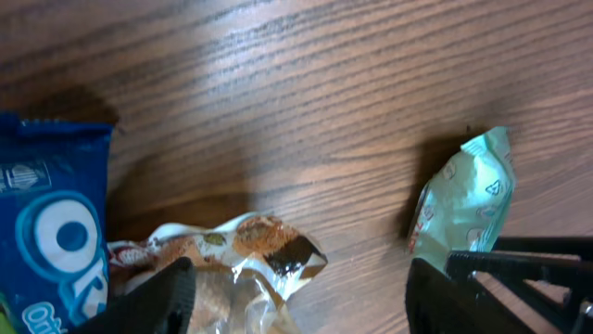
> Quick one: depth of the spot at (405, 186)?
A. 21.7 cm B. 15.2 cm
A
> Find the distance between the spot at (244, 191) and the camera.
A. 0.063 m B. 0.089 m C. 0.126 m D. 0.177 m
D
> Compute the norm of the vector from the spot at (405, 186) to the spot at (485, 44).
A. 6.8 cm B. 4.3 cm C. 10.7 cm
C
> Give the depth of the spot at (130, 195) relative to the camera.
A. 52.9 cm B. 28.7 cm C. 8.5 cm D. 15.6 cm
D
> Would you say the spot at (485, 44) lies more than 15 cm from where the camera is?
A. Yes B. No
A
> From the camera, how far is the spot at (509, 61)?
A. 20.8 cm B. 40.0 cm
A
